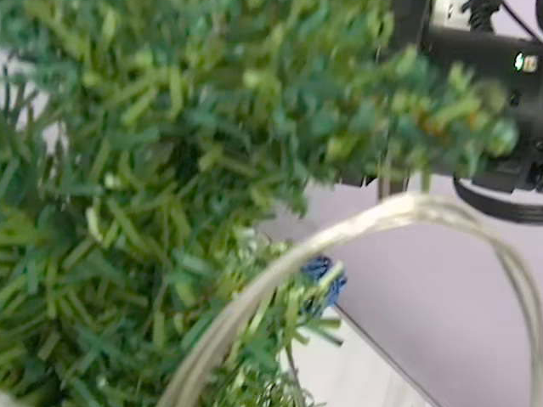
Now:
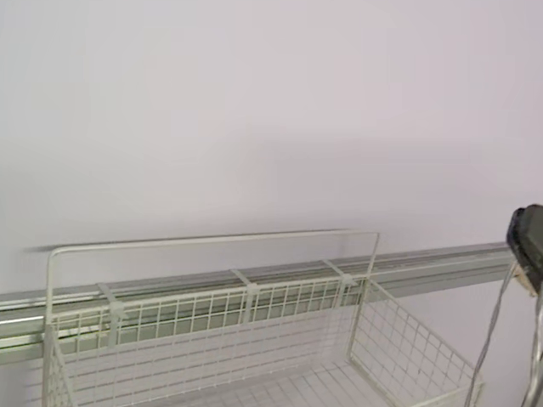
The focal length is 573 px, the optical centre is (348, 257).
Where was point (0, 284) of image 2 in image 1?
out of view
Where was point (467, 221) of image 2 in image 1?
out of view
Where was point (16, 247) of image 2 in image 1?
out of view
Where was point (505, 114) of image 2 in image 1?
out of view
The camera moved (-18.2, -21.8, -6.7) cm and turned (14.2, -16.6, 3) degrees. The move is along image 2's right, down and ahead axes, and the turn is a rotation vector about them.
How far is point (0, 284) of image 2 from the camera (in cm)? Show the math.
Match in image 1: out of view, so can't triangulate
Estimated depth ~ 34.1 cm
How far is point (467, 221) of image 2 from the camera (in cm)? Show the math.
Match in image 1: out of view, so can't triangulate
Estimated depth ~ 59.6 cm
